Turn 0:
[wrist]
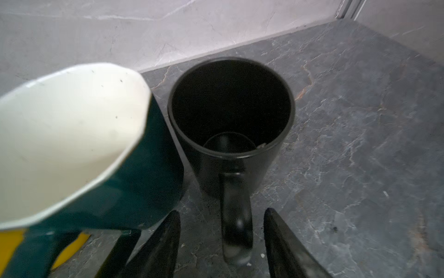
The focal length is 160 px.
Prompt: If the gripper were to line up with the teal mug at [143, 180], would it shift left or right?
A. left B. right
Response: A

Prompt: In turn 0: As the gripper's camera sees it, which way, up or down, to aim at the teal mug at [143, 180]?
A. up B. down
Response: A

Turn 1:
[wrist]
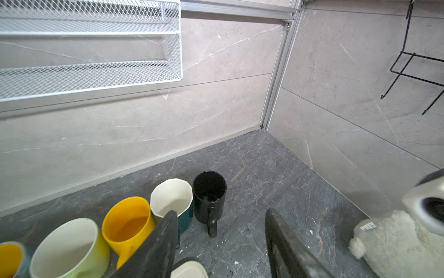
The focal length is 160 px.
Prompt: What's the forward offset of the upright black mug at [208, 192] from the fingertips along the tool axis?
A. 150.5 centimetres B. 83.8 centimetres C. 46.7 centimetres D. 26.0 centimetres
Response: D

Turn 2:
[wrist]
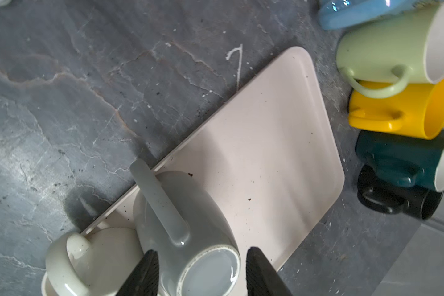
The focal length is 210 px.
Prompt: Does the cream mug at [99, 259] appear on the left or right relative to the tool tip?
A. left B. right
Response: A

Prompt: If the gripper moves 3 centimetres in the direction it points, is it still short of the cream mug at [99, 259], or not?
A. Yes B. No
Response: A

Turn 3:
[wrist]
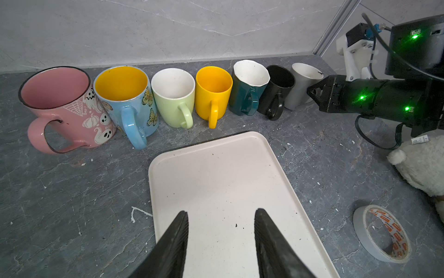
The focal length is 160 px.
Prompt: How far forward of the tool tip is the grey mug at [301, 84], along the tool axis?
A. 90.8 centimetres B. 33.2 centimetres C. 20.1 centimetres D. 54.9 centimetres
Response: B

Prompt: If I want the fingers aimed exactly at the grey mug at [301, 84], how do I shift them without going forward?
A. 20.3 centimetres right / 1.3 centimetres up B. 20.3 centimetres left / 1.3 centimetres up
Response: A

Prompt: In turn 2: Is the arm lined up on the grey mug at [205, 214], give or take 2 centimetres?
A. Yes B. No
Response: B

